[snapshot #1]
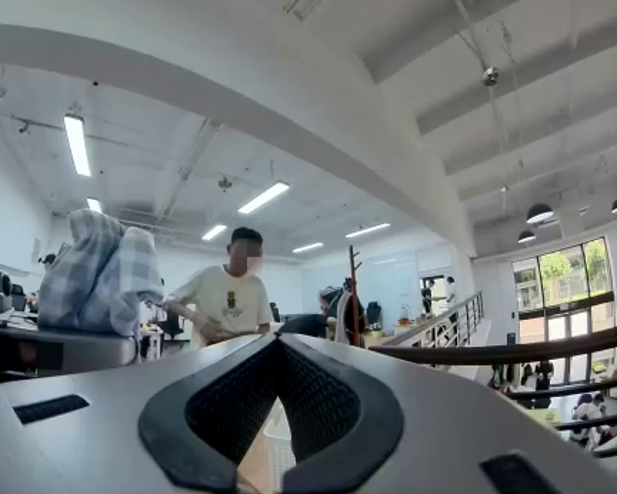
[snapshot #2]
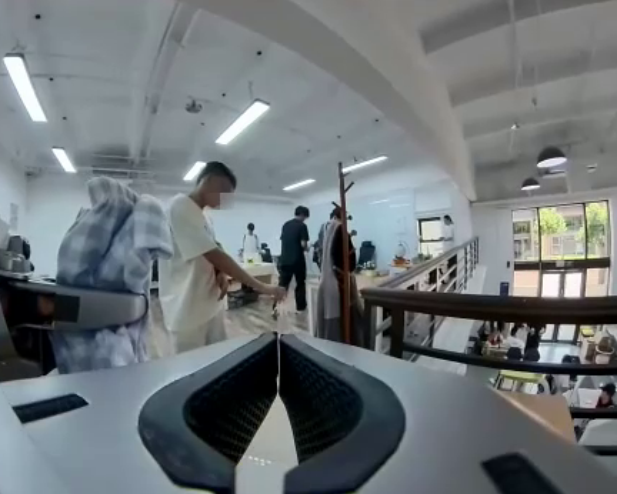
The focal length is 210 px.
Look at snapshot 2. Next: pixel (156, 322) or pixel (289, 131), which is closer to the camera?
Closer: pixel (156, 322)
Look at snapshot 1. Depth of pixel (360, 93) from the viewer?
Roughly 1.59 meters from the viewpoint.
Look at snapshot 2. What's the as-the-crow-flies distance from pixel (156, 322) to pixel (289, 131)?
I'd say 4.21 meters.
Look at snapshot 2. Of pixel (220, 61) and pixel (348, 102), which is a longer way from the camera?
Farther: pixel (348, 102)
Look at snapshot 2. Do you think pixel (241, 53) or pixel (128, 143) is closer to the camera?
Pixel (241, 53), it seems.
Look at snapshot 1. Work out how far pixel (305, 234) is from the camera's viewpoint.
Approximately 6.49 meters.
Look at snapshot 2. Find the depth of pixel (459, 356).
Somewhere near 0.68 meters.
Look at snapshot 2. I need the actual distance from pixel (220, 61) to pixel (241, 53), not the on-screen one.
About 0.28 meters, straight-line.
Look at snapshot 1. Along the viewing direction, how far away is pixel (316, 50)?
It's 1.25 meters away.
